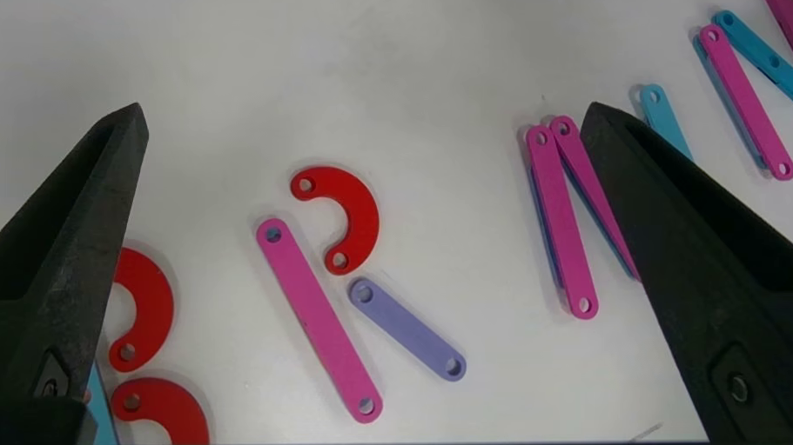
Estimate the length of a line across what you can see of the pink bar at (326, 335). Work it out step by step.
Physical size ≈ 13.1 cm
Endpoints: (265, 221), (373, 420)
Size in pixels = √((373 − 265)² + (420 − 221)²) = 226 px
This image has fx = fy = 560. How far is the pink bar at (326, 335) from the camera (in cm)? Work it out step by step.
Distance = focal length × physical size / size in pixels = 560 × 13.1 / 226 = 32.5 cm
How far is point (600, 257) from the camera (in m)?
0.383
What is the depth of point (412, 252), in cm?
35.8
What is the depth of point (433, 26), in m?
0.398
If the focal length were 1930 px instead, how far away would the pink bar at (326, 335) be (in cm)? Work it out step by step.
Distance = focal length × physical size / size in pixels = 1930 × 13.1 / 226 = 111.9 cm
